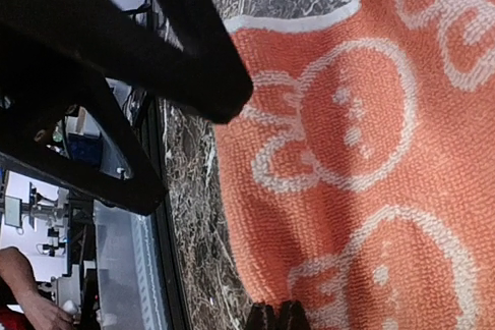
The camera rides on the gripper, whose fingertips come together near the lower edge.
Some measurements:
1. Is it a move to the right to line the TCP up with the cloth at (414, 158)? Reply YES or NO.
YES
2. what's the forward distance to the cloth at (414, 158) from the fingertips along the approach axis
approximately 1.5 cm
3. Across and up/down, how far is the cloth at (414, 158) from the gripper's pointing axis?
3.6 cm right and 4.5 cm up
